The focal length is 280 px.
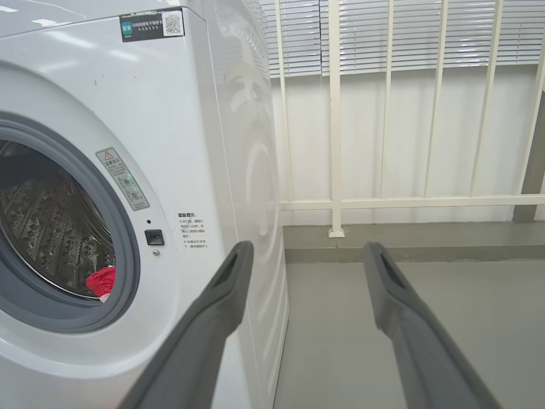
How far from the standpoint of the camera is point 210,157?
0.33 m

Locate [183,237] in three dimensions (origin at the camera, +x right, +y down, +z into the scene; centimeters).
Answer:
(-11.1, 4.1, 35.8)

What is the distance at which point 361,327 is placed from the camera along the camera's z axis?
0.82 m

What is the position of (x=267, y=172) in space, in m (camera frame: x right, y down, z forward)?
(-0.013, -0.070, 0.639)

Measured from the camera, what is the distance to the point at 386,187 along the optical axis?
4.402 feet

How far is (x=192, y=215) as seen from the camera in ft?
1.14

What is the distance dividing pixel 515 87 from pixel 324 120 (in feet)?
2.77

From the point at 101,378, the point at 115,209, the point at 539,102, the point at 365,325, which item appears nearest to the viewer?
the point at 115,209

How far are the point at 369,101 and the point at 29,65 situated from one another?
4.036 ft

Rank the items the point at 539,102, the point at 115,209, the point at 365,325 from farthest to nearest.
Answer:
1. the point at 539,102
2. the point at 365,325
3. the point at 115,209

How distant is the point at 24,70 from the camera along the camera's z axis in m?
0.34

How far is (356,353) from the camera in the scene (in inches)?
28.50

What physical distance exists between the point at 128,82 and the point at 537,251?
148.9 cm

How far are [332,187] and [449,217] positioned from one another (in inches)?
25.75

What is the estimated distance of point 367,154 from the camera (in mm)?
1342

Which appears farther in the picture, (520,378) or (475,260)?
(475,260)

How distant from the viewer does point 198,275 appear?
0.37 metres

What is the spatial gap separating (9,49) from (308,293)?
0.95m

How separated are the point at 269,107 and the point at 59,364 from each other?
26.26 inches

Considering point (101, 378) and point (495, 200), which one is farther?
point (495, 200)

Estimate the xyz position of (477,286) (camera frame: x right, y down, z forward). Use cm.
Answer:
(76.1, 30.3, 94.2)

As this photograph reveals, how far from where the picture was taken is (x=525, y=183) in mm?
1216

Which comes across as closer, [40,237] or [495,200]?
[40,237]
